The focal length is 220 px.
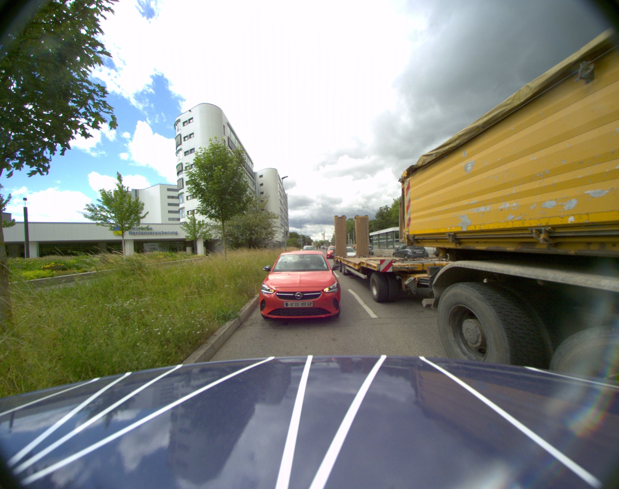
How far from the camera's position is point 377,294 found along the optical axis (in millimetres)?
5371

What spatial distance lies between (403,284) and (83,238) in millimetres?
42105

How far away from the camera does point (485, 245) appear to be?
1.99m

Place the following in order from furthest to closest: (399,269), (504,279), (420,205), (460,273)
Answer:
(399,269)
(420,205)
(460,273)
(504,279)

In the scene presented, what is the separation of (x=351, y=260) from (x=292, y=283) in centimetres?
663

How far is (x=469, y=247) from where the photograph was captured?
2217 mm

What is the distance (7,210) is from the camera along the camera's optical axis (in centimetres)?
1301

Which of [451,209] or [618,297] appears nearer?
[618,297]

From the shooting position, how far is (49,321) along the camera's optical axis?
3737mm

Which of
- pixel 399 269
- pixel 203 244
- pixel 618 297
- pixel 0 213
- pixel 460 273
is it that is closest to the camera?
pixel 618 297

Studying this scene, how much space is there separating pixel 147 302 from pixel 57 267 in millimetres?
12406

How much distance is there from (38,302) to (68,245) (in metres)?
49.8

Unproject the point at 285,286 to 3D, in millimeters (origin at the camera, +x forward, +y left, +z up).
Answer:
(4407, 514, -802)

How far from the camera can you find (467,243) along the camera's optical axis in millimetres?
2121

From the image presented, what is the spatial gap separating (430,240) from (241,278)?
564 centimetres

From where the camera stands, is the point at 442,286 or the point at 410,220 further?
the point at 410,220

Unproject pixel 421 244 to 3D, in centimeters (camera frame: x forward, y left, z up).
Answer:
(307, -157, 3)

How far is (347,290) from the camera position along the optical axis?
792 centimetres

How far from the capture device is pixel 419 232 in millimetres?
3115

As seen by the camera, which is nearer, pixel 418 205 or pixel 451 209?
pixel 451 209

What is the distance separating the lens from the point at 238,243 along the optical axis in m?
21.5

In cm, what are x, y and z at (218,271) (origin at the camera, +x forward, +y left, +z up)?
(726, 307, -81)

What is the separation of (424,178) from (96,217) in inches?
801
